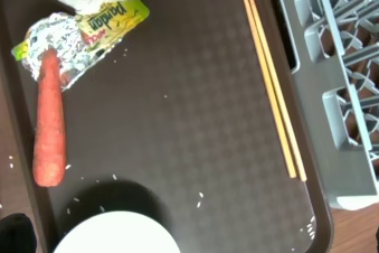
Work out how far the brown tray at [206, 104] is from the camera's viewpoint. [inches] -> About 16.0 in
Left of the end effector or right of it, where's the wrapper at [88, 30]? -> Left
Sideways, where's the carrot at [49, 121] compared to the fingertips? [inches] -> 5.9 in left
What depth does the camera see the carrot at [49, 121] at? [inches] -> About 13.5 in
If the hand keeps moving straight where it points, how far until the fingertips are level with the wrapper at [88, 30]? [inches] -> About 11.6 in
